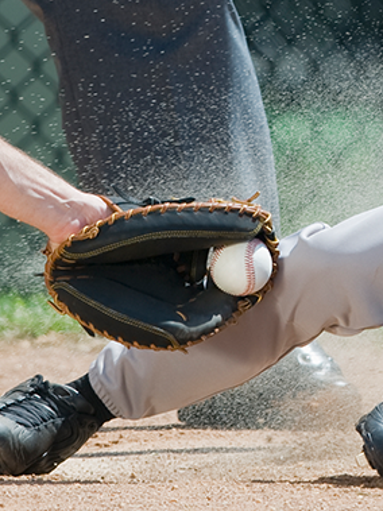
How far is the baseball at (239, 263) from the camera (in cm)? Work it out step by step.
Edges: (207, 266), (272, 266)
Physical size: about 6.9 cm
Size in pixels = 272 - 207 = 65 px
Focal length: about 13250 px
Depth = focal length * physical size / size in pixels = 13250 * 6.9 / 65 = 1406.5 cm
